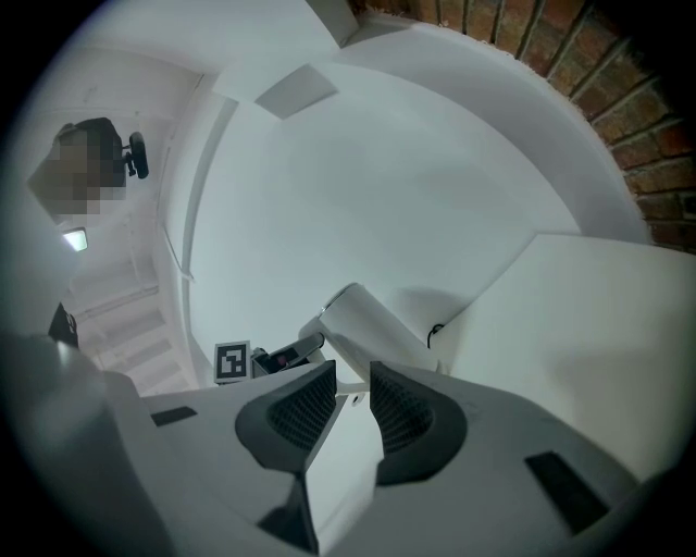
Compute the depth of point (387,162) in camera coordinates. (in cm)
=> Depth: 36.6 cm.
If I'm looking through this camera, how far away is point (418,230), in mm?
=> 385 mm from the camera.
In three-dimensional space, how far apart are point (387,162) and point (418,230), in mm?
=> Roughly 194 mm.
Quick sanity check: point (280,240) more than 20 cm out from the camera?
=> Yes
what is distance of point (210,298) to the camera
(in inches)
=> The camera is 35.2 in from point (210,298).
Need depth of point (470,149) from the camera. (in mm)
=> The depth is 250 mm.
